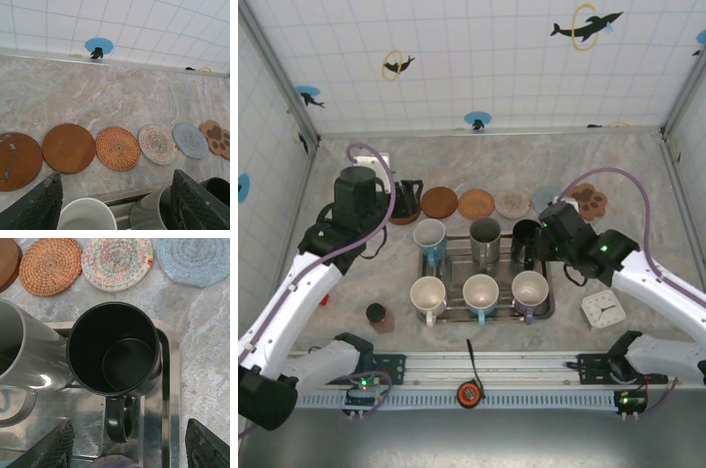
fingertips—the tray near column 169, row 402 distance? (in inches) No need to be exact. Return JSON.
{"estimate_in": 6}
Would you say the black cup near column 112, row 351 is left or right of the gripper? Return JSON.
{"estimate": "left"}
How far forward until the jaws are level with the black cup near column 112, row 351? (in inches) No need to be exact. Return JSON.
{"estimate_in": 7}
